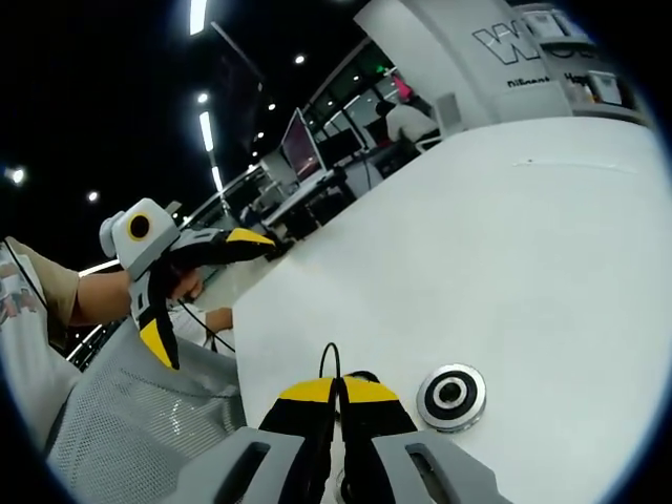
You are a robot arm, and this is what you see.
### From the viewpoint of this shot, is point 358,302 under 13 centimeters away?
no

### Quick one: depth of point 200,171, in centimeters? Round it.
Close to 336 centimeters.

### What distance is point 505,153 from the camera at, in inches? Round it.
I'd say 14 inches.

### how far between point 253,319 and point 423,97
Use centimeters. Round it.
About 244 centimeters apart.

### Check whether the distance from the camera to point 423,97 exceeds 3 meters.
no

